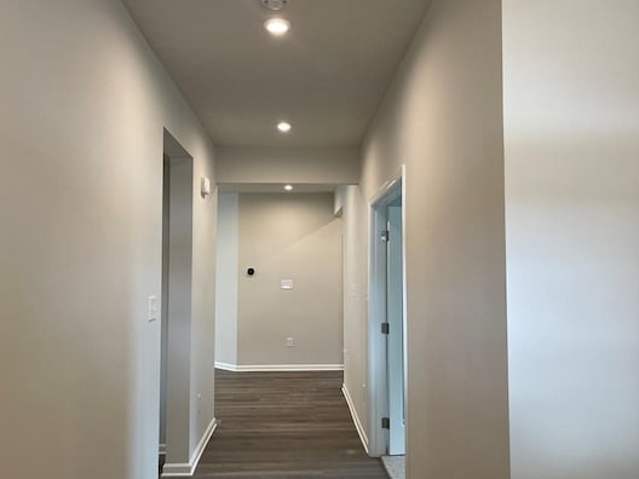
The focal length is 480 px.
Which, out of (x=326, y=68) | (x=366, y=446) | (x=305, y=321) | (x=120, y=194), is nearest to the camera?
(x=120, y=194)

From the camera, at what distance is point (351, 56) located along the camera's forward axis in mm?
2522

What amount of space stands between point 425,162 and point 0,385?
1.71 m

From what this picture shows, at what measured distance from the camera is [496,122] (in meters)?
1.32

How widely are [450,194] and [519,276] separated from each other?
0.54 m

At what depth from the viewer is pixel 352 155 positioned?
4.53m

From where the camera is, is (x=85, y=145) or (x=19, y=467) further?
(x=85, y=145)

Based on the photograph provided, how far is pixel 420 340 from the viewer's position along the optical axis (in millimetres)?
2194

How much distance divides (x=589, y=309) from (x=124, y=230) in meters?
1.73

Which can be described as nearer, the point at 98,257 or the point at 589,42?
the point at 589,42

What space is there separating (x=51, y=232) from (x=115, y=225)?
1.74 feet

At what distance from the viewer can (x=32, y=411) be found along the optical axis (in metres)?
1.31

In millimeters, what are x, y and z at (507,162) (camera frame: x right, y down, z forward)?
(496, -203, 1272)

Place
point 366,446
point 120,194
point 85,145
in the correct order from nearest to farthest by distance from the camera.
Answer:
point 85,145 → point 120,194 → point 366,446

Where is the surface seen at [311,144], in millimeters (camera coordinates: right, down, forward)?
(-75, -882, 4428)

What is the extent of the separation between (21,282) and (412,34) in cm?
193

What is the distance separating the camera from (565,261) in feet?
4.19

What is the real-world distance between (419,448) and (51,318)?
5.57 ft

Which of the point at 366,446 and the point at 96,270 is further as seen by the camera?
the point at 366,446

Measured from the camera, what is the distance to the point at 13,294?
1.20 meters

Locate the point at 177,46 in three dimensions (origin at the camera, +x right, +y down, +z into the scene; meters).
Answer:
(-0.72, -0.97, 2.38)

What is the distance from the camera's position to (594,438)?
1.27m

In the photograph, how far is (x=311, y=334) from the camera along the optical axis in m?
6.90
